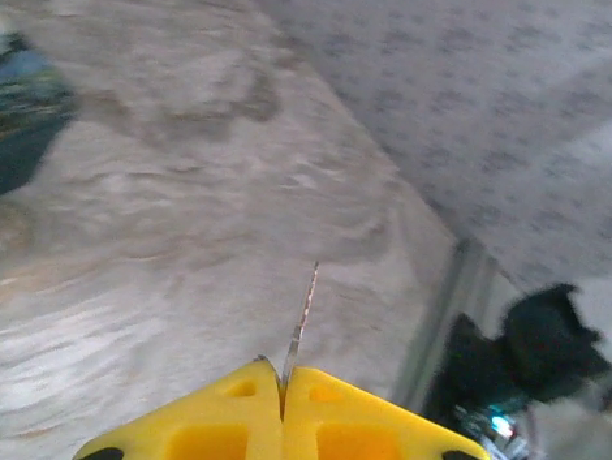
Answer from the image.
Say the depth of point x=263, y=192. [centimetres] About 50.4 centimeters
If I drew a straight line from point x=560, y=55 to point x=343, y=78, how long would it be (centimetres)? About 30.5 centimeters
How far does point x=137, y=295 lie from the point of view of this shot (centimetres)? About 34.5 centimeters
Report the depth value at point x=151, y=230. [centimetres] About 38.2 centimeters
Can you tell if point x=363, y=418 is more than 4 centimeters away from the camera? Yes
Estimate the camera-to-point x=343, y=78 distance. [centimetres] About 80.8 centimeters
